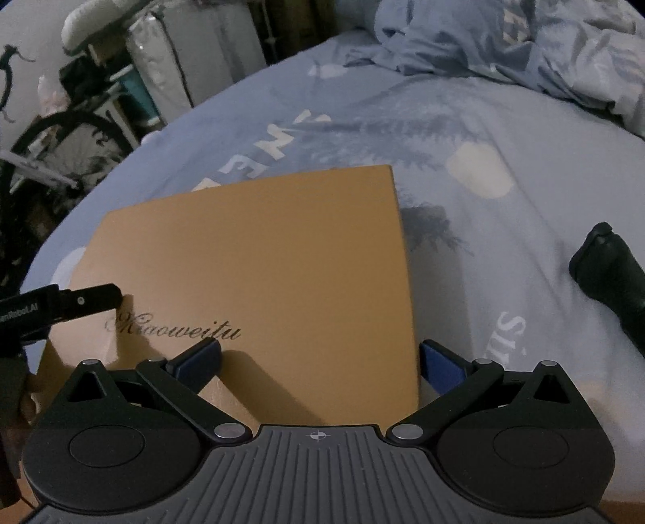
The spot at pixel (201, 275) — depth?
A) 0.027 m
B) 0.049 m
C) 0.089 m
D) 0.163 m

D

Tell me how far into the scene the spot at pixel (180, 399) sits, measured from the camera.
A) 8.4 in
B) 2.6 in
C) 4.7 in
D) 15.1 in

B

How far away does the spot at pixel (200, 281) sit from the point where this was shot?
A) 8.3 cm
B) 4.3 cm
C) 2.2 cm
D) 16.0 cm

D

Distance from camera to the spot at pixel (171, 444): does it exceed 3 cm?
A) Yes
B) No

A

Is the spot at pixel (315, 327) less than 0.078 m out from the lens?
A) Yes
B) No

B

